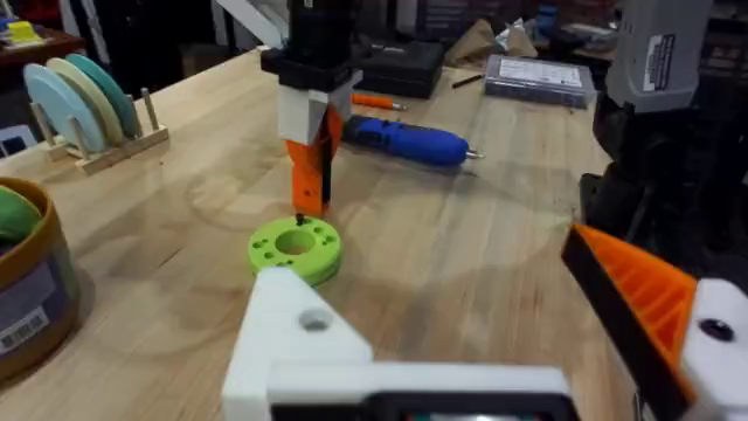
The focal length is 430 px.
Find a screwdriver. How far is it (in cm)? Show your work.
Position in the image: (433, 146)
Opposite edges: (410, 159), (417, 126)
Size in pixels = √((417 − 410)² + (159 − 126)²) = 34 px
Real size ≈ 4.5 cm
Depth = focal length × real size ÷ size in pixels = 430 × 4.5 ÷ 34 = 56.9 cm
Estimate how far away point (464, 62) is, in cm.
101.9
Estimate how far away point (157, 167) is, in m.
0.535
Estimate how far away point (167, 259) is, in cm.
40.5
